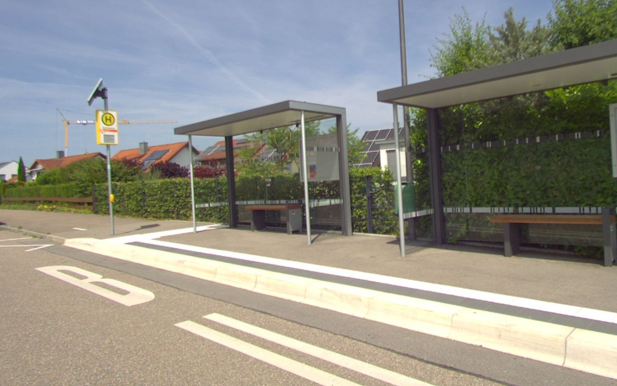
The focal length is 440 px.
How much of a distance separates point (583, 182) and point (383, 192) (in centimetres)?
434

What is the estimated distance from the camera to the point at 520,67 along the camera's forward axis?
504cm

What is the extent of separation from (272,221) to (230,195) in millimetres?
1996

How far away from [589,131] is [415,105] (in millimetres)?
2588

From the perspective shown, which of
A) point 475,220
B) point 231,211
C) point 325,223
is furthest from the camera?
point 231,211

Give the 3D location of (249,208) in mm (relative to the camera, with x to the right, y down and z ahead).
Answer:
(-1423, 365, 10749)

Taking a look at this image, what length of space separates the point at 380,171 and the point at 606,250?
4750 millimetres

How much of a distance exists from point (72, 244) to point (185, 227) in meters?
2.92

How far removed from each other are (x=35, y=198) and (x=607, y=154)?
28.9 m

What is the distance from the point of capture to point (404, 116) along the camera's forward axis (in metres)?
8.14

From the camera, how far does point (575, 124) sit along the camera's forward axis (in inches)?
240

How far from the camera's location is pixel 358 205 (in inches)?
377

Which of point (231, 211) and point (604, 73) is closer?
point (604, 73)

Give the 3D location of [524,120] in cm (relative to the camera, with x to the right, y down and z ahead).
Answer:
(339, -109, 667)

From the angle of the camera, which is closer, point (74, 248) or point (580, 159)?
point (580, 159)

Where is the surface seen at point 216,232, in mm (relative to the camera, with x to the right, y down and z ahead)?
(-2266, 958, 11109)

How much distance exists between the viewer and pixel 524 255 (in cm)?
650

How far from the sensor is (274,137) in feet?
41.7

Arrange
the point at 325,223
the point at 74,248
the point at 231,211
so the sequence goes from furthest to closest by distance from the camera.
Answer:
the point at 231,211
the point at 74,248
the point at 325,223

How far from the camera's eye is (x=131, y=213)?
17732 mm

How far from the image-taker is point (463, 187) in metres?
7.38

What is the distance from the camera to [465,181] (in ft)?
23.9

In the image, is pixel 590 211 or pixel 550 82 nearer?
pixel 590 211
